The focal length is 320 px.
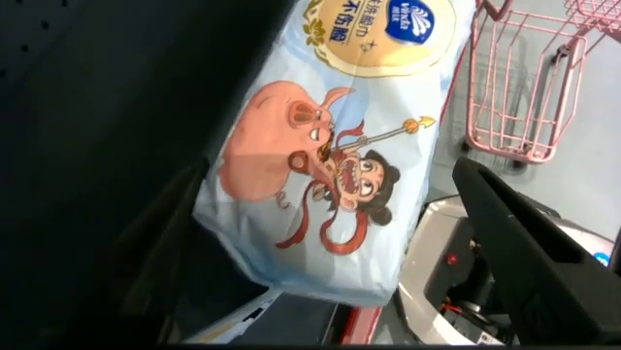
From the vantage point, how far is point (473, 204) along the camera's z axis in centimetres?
11.1

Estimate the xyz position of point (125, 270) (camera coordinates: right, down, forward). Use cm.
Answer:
(-4.3, 2.1, 7.5)

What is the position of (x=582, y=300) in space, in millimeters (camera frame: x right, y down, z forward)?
(59, 26, 69)

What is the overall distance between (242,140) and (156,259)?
5.3 cm

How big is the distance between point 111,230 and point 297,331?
0.146 metres

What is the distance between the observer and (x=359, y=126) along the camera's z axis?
0.372 feet

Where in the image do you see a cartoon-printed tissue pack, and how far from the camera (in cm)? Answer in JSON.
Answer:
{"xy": [330, 146], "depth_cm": 11.2}

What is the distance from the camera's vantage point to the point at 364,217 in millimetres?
102

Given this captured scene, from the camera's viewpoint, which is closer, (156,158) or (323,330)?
(323,330)

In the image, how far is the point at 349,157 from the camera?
0.110 meters

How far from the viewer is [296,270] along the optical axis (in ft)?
0.321

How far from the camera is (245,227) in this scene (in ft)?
0.344

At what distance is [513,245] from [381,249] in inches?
1.45

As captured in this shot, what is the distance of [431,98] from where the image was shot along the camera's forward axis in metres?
0.116

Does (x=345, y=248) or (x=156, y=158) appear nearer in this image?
(x=345, y=248)

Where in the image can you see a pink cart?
(525, 87)

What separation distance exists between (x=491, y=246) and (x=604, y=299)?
0.033m

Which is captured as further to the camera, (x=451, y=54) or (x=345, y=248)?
(x=451, y=54)

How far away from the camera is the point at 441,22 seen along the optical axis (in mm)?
124
